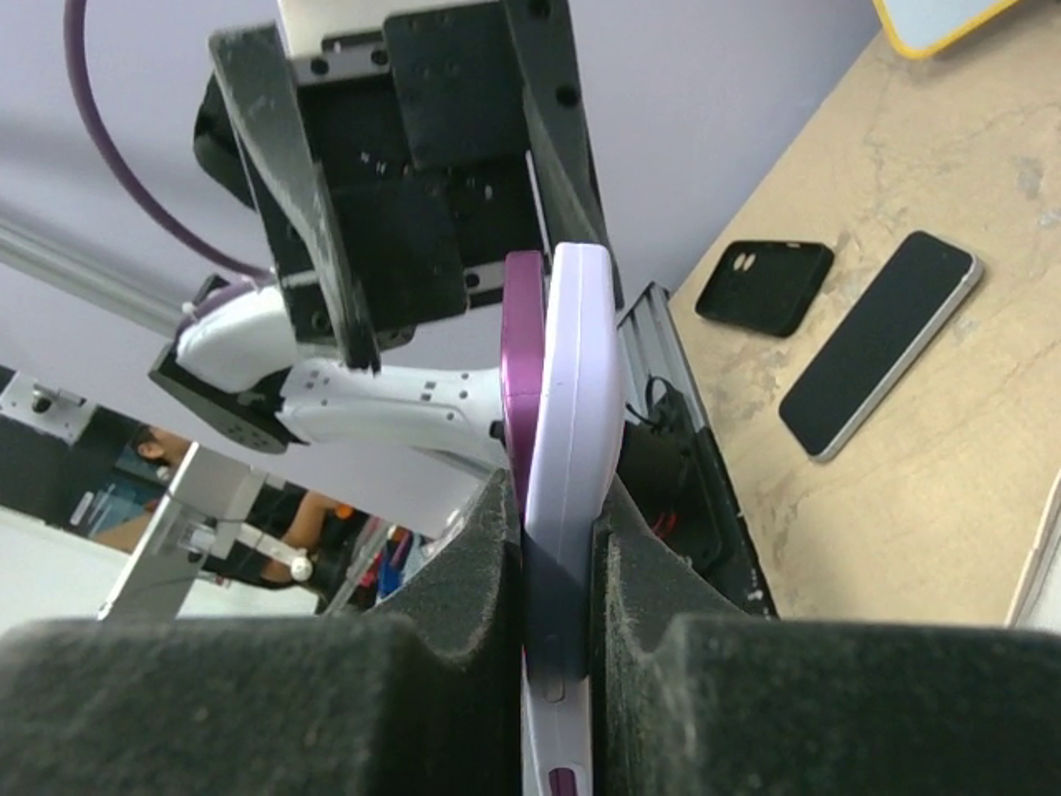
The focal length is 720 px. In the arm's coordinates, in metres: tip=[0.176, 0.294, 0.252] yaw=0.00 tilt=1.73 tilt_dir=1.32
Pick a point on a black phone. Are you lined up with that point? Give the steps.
Black phone: at (932, 272)
Where the gripper would land, going straight down: right of the picture
Error right in the picture ≈ 0.053 m (as if seen from straight overhead; perspective puts the point's pixel left of the landing spot)
Error up in the picture ≈ 0.271 m
Picture right, in the arm's axes = (cos(yaw), sin(yaw)) = (cos(0.00), sin(0.00)) = (1.000, 0.000)
Picture up, in the arm's axes = (-sin(yaw), cos(yaw)) = (0.000, 1.000)
Move = error right × picture right + error up × picture up = 0.053 × (1.000, 0.000) + 0.271 × (0.000, 1.000) = (0.053, 0.271) m
New position = tip + move = (0.176, 0.294) + (0.053, 0.271) = (0.229, 0.565) m
Distance to move = √(0.053² + 0.271²) = 0.276 m
Lined up (within 0.02 m)? 0.276 ≥ 0.02, so no
